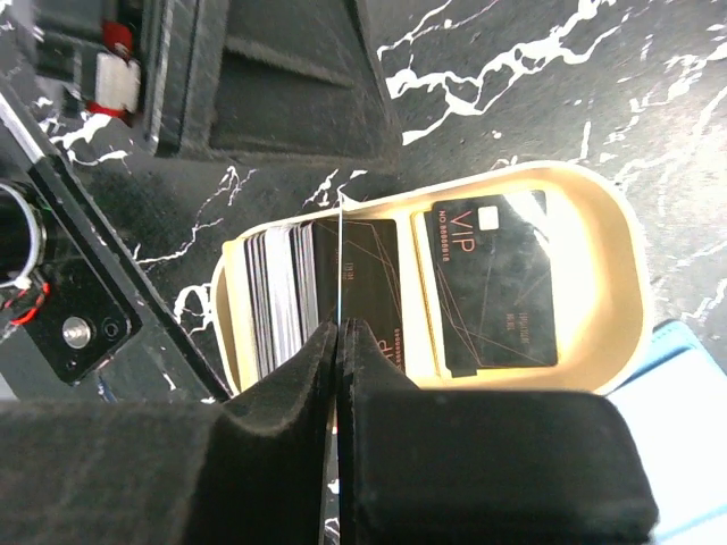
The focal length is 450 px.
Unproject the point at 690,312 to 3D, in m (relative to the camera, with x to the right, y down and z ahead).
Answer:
(0.155, 0.017, 0.210)

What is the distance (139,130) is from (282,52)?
3.8 cm

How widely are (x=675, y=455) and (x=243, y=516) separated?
37 millimetres

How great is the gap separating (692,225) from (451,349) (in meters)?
0.126

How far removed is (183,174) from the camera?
0.853 feet

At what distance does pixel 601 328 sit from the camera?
203 mm

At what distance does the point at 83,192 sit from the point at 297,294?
17.8 cm

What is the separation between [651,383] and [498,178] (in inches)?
4.87

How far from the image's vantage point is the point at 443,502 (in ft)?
0.098

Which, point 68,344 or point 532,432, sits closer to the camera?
point 532,432

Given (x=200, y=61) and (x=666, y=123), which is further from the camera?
(x=666, y=123)

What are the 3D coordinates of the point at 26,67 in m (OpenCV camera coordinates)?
(-0.211, -0.131, 0.276)

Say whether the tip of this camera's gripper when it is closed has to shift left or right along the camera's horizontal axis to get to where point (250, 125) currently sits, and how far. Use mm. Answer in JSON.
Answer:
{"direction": "left", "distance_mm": 19}

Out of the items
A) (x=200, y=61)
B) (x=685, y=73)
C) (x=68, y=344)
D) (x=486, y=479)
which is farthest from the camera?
(x=68, y=344)

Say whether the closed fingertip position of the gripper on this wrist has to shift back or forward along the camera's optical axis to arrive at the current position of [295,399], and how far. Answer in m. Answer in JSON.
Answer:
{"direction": "back", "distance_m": 0.069}

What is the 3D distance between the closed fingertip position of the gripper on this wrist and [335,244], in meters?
0.051

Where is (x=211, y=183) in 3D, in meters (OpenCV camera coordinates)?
(-0.088, -0.054, 0.257)

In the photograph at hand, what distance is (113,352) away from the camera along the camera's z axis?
0.932 feet

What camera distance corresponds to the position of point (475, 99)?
0.222 metres

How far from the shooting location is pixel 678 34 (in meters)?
0.201

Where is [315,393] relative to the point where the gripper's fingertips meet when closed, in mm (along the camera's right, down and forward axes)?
(-1, 6, -64)

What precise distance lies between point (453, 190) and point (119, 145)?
203 millimetres

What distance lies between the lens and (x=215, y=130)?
0.318 ft

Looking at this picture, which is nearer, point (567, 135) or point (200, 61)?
point (200, 61)

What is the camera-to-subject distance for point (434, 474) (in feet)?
0.104

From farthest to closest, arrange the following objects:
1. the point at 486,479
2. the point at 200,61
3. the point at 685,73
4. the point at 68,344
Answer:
1. the point at 68,344
2. the point at 685,73
3. the point at 200,61
4. the point at 486,479

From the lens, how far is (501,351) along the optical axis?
220 mm
